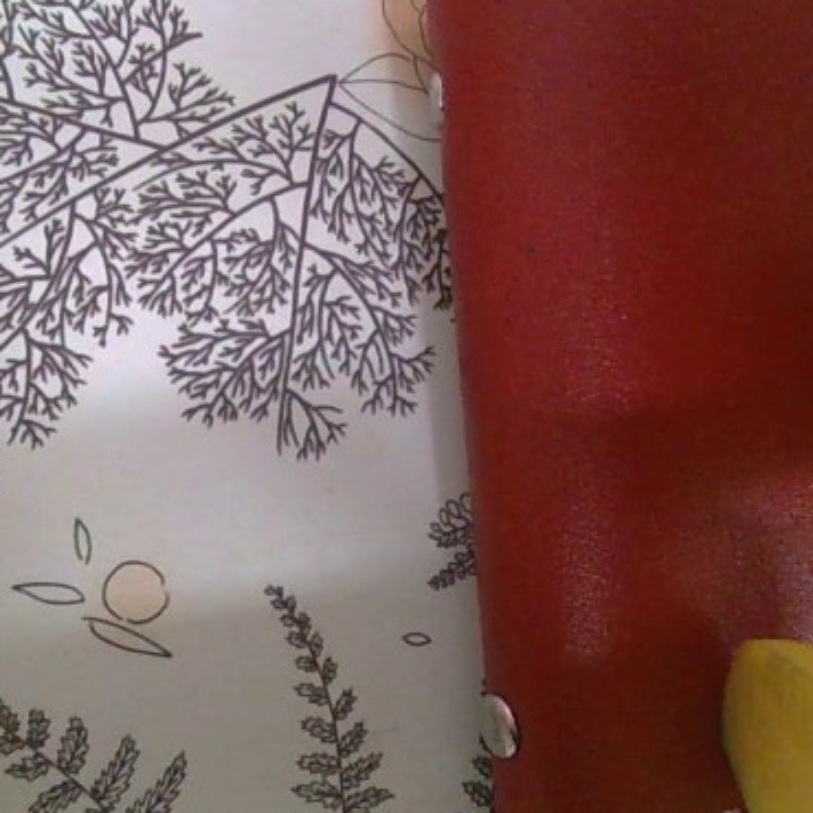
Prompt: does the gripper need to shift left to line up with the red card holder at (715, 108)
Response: nope

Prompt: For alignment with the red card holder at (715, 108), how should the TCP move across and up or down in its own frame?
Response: right 4.4 centimeters, up 5.7 centimeters

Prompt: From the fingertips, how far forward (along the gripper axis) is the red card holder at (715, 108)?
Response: around 2.7 centimeters

